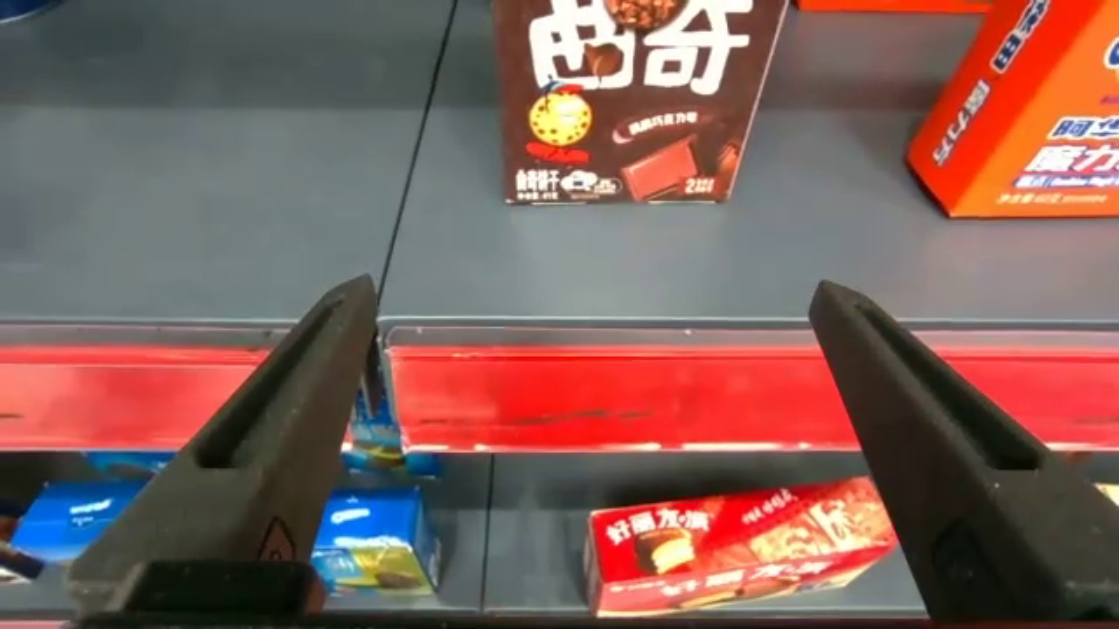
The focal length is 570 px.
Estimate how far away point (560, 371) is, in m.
0.193
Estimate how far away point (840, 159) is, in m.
0.252
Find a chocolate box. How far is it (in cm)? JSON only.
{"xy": [632, 72], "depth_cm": 19.0}
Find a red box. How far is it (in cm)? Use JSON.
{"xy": [682, 556], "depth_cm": 44.2}
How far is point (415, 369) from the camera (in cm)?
19.3
